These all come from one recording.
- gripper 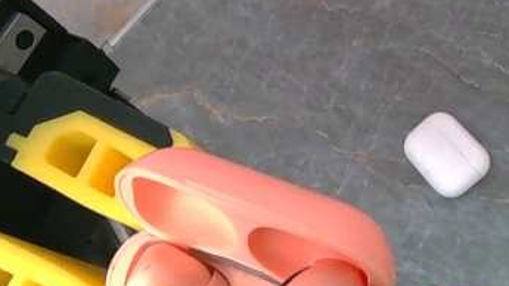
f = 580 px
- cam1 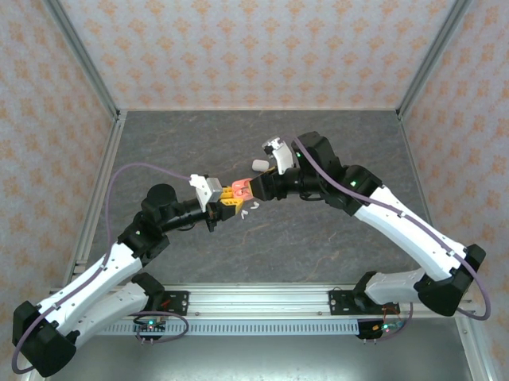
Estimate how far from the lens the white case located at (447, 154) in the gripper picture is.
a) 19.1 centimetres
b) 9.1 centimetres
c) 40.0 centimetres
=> c
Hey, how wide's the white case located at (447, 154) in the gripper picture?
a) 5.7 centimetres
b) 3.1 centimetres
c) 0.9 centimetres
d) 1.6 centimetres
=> a
